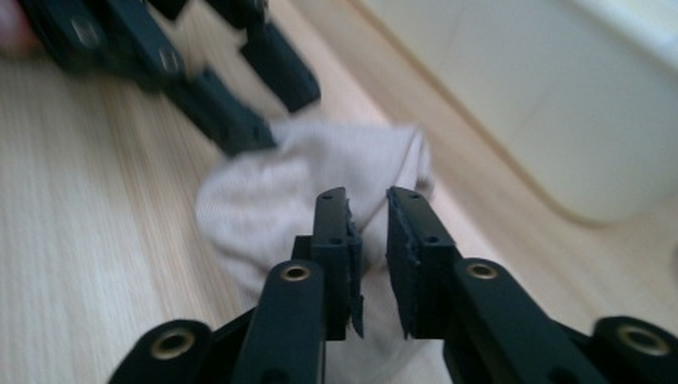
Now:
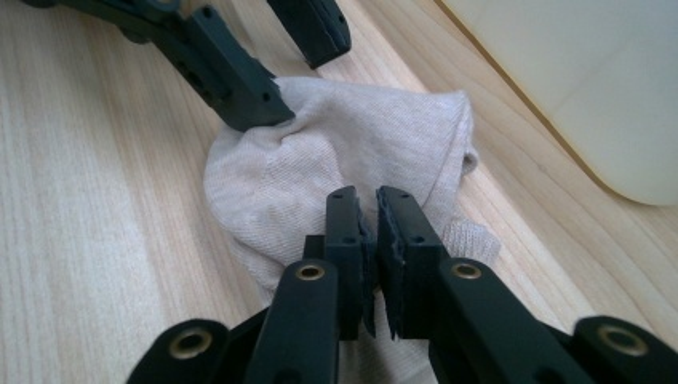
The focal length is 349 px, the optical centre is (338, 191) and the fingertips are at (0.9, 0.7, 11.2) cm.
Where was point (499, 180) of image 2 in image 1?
[462, 206]
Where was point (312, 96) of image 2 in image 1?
[292, 133]
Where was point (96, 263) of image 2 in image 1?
[107, 292]
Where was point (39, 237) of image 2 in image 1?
[58, 271]
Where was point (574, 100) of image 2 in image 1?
[523, 134]
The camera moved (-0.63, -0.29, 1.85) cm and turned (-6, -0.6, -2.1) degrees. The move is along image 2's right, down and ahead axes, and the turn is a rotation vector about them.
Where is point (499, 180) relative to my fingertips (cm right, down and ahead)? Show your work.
Match in image 1: (462, 206)
Lens distortion: small
Corrected for the turn = (462, 206) rotated by (6, 0.6, 2.1) degrees = (466, 174)
Disparity in x = 466 − 499 = -33 px
Pixels from centre = 466 − 338 = 128 px
Depth = (focal length × move right − pixels from centre × move ahead) ÷ disparity = (349 × (-0.63) − 128 × 1.85) ÷ (-33) = (-219.87 − 236.8) ÷ (-33) = -456.67 ÷ (-33) = 13.8 cm
Right of the camera = (x − centre x) × depth ÷ focal length = (499 − 338) × 13.8 ÷ 349 = 6.4 cm
Down from the camera = (y − centre y) × depth ÷ focal length = (180 − 191) × 13.8 ÷ 349 = -0.4 cm
Offset = (right, down, depth) − fingertips = (6.4, -0.4, 13.8) − (0.9, 0.7, 11.2) = (5.5, -1.1, 2.6) cm
Would the fingertips close on that exact spot? no
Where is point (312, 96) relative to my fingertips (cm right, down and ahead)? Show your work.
Match in image 1: (292, 133)
Lens distortion: small
Corrected for the turn = (292, 133) rotated by (6, 0.6, 2.1) degrees = (298, 93)
Disparity in x = 298 − 312 = -14 px
Pixels from centre = 298 − 338 = -40 px
Depth = (focal length × move right − pixels from centre × move ahead) ÷ disparity = (349 × (-0.63) − (-40) × 1.85) ÷ (-14) = (-219.87 − (-74)) ÷ (-14) = -145.87 ÷ (-14) = 10.4 cm
Right of the camera = (x − centre x) × depth ÷ focal length = (312 − 338) × 10.4 ÷ 349 = -0.8 cm
Down from the camera = (y − centre y) × depth ÷ focal length = (96 − 191) × 10.4 ÷ 349 = -2.8 cm
Offset = (right, down, depth) − fingertips = (-0.8, -2.8, 10.4) − (0.9, 0.7, 11.2) = (-1.7, -3.5, -0.8) cm
Would the fingertips close on that exact spot? no
